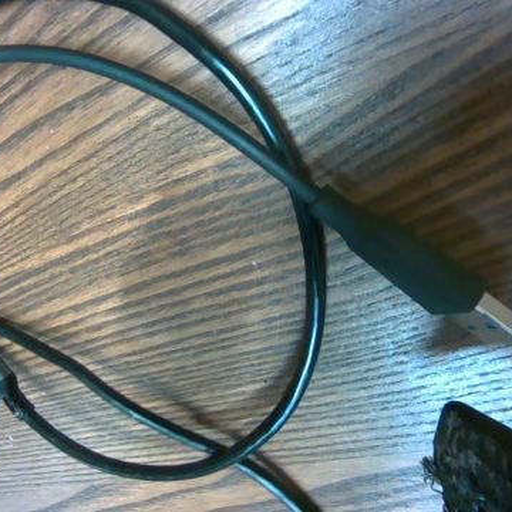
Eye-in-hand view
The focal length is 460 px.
To drag the flat USB plug near <424, 273> toward the centre of the photo, which way should it be pulled, right or left?
A. right B. left

B

Suppose a hand presses on the camera-view left side of the flat USB plug near <424, 273> and shoves it sideways; will the flat USB plug near <424, 273> go toward the gripper or away from the gripper?
A. away from the gripper B. toward the gripper

A

